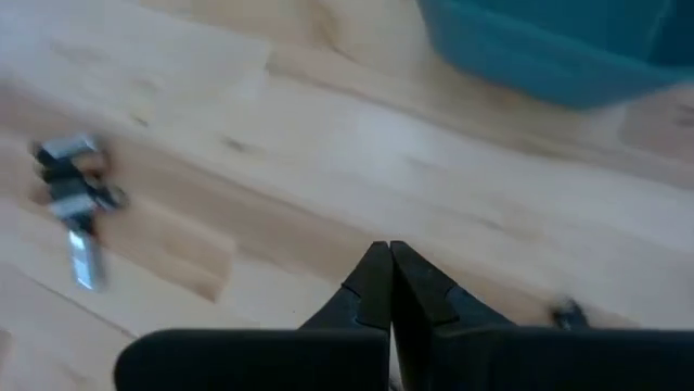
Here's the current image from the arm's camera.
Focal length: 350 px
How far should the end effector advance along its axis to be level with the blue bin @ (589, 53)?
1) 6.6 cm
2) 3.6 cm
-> 2
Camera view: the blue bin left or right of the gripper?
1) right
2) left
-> 1
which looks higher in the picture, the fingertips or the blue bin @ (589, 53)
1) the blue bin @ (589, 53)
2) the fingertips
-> 1
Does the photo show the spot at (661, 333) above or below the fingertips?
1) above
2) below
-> 2
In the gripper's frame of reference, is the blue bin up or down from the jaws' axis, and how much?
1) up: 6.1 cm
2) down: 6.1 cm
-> 1
